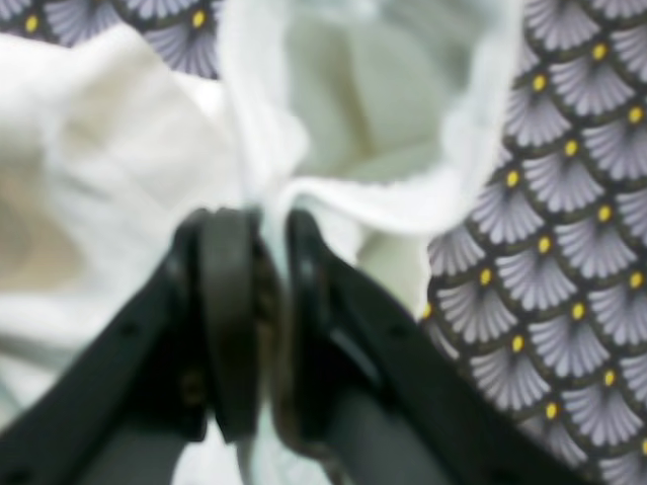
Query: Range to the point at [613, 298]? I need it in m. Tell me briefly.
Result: Around 0.225 m.
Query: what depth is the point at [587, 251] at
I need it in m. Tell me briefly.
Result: The camera is 0.225 m from the point at [587, 251].
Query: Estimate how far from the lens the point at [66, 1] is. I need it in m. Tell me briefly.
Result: I'd estimate 0.201 m.
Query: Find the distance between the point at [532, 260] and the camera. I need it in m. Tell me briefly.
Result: Around 0.221 m.
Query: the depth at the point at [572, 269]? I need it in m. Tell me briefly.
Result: 0.223 m from the camera.
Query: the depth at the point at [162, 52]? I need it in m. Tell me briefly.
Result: I'd say 0.204 m.
